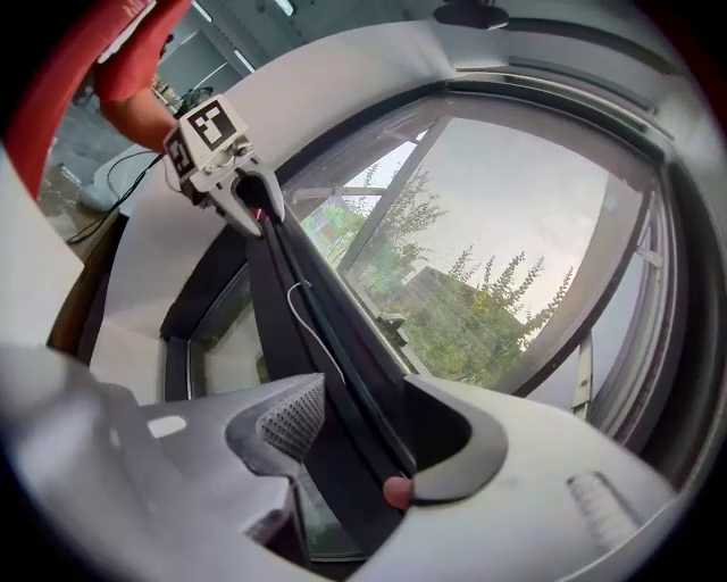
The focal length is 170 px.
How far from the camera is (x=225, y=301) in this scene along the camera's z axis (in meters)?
0.509

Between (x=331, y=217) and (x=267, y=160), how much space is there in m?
0.256

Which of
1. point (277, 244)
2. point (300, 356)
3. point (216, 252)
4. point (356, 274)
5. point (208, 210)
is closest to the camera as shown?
point (300, 356)

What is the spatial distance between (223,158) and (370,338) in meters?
0.278

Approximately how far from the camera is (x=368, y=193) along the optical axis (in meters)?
0.540

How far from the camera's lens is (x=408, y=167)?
51.8 centimetres

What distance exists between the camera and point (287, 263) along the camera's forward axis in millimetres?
219

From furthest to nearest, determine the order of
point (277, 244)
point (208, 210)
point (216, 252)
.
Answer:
point (216, 252)
point (208, 210)
point (277, 244)

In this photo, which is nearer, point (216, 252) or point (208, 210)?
point (208, 210)

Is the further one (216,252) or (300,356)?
(216,252)

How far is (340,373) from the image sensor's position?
129 millimetres

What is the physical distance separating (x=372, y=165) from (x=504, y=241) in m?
0.453

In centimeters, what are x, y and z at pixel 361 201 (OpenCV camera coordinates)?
(0.2, -31.0, 55.4)

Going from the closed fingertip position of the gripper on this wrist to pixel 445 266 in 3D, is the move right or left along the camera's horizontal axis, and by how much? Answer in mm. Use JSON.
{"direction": "right", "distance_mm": 238}

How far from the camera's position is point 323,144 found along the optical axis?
365 millimetres

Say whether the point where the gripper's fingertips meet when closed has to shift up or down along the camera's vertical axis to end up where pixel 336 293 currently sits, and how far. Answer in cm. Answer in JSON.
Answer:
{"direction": "up", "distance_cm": 5.1}

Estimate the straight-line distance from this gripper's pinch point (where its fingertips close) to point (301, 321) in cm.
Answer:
7.8

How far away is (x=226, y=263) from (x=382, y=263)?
0.507 m

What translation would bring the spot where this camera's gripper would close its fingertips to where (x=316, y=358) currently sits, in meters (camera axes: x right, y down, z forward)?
(-0.032, 0.005, 0.035)

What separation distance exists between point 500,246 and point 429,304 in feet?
0.781

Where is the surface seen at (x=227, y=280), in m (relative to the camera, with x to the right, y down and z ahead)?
(-0.438, -0.038, 0.483)

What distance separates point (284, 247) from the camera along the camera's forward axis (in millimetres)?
241

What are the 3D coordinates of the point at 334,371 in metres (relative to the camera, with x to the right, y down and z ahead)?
(-0.022, 0.064, 0.132)

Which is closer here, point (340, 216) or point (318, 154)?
point (318, 154)

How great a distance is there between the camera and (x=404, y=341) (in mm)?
487

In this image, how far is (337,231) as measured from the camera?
59.6 cm

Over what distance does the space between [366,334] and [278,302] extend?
132mm
